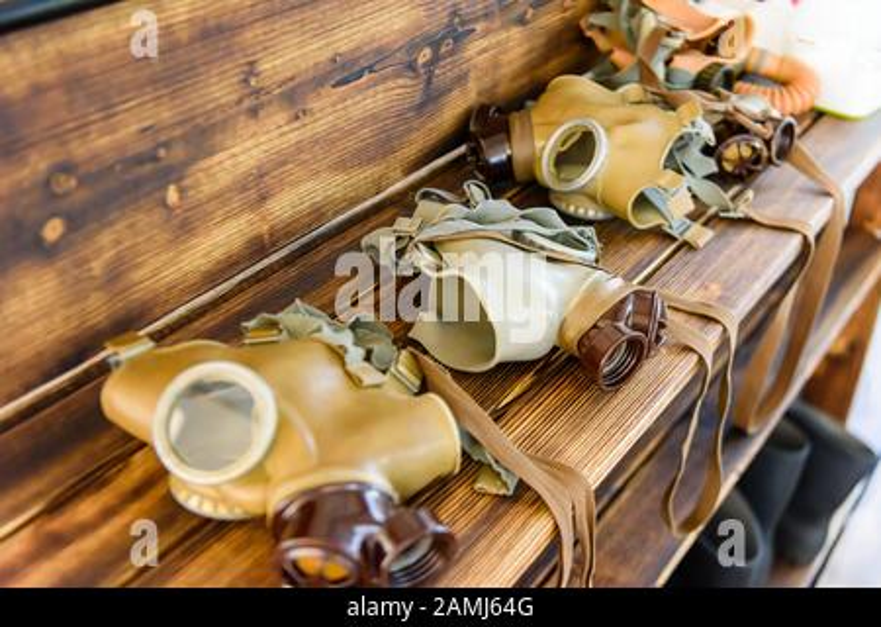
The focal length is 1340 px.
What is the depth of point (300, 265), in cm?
97.8
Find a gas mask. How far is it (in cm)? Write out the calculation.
Location: (298, 441)
Endpoints: (110, 347), (451, 535)
Apparent size = √((451 − 110)² + (535 − 347)²) = 389 px
Real size ≈ 22.9 cm
Depth = focal length × real size ÷ apparent size = 1340 × 22.9 ÷ 389 = 78.9 cm
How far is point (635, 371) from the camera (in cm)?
90.3
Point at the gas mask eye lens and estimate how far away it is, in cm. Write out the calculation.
Location: (214, 422)
Endpoints: (167, 467), (261, 379)
Apparent size = √((261 − 167)² + (467 − 379)²) = 129 px
Real size ≈ 7.7 cm
Depth = focal length × real size ÷ apparent size = 1340 × 7.7 ÷ 129 = 80.0 cm
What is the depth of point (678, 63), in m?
1.11
